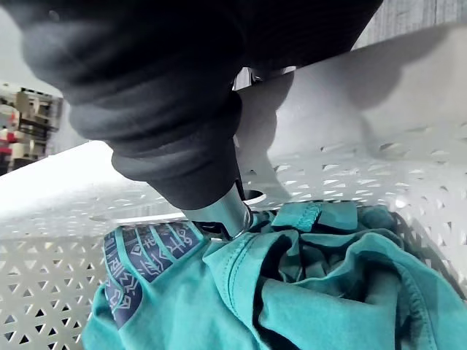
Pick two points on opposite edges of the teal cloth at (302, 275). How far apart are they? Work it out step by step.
Actual span ≈ 21.2 cm
Endpoints: (106, 275), (442, 275)
Span in the image = 442 − 106 = 336 px
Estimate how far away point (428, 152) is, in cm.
7.6
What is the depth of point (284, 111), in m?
0.064
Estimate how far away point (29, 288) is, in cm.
20.9
